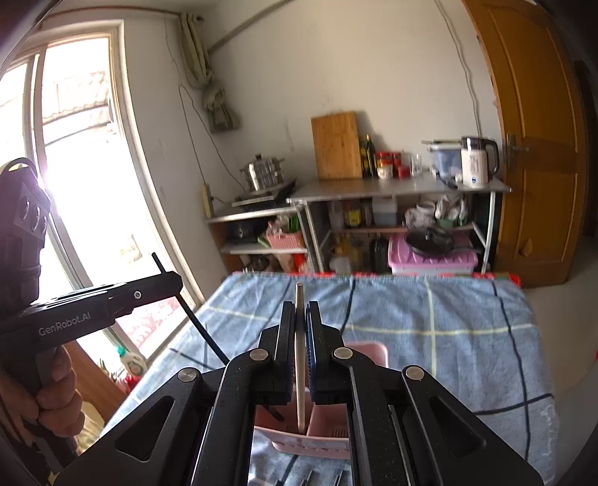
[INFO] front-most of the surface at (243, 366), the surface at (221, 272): The surface at (243, 366)
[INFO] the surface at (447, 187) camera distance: 0.91 metres
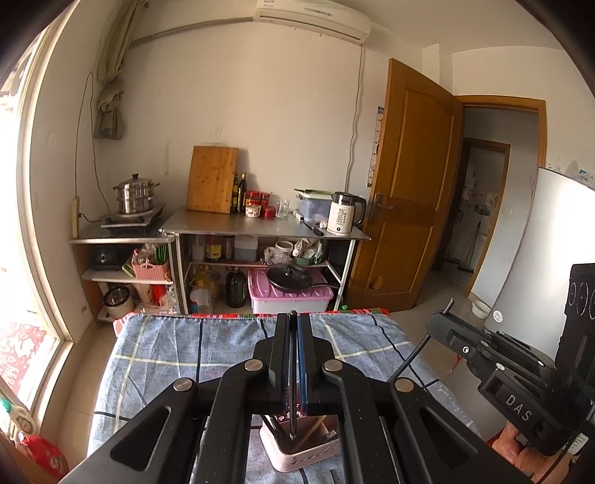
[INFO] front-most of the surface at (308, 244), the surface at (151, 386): The surface at (151, 386)
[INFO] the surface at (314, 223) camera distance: 1.42 metres
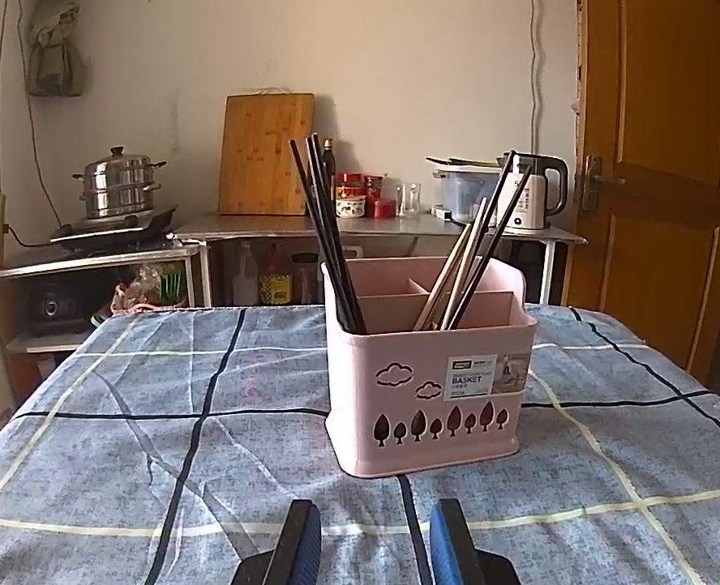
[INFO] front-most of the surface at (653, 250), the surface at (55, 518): The surface at (55, 518)
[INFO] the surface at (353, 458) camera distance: 0.35 metres
